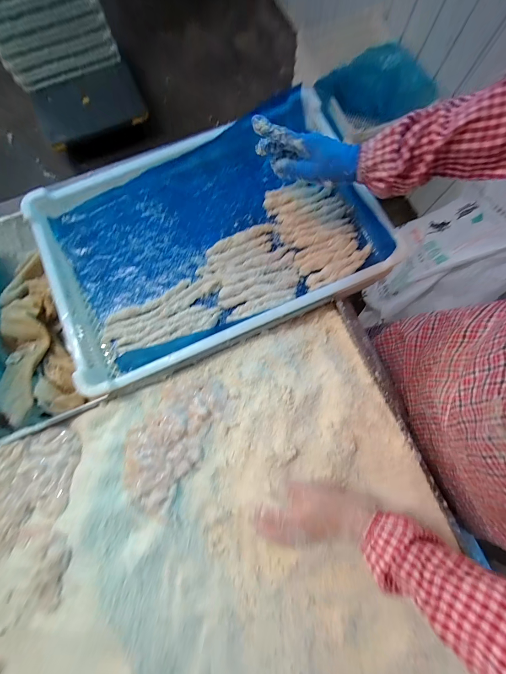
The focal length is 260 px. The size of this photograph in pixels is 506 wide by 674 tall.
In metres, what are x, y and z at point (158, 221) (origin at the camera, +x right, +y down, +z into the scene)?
(-0.175, -0.213, 0.478)

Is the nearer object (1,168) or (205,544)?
(205,544)

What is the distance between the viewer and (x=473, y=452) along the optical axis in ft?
0.919

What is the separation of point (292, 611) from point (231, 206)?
0.661m

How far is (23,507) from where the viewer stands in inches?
14.57

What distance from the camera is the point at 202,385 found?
0.425 meters

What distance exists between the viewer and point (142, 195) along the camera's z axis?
492mm

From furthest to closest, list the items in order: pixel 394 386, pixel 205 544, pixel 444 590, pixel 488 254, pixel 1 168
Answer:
1. pixel 1 168
2. pixel 488 254
3. pixel 394 386
4. pixel 205 544
5. pixel 444 590

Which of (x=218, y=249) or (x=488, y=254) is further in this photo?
(x=488, y=254)

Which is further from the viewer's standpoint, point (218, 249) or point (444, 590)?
point (218, 249)

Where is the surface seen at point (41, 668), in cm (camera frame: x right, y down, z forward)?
(-26.9, 42.3, 33.1)

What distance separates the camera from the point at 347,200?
48.3 centimetres

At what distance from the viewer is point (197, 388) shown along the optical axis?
0.423 metres

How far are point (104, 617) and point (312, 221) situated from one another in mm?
659

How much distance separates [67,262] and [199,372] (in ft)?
0.987

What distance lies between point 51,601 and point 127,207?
0.609 metres

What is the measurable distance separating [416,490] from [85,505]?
1.586 ft

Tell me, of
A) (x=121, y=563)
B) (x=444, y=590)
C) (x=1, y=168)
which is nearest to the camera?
(x=444, y=590)

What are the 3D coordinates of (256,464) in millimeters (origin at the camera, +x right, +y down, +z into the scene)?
(5, 192, 391)

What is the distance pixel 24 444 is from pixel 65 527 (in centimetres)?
13.8

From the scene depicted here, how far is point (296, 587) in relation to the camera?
382 mm

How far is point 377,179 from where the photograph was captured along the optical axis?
35.5cm

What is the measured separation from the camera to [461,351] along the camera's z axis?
0.374 meters
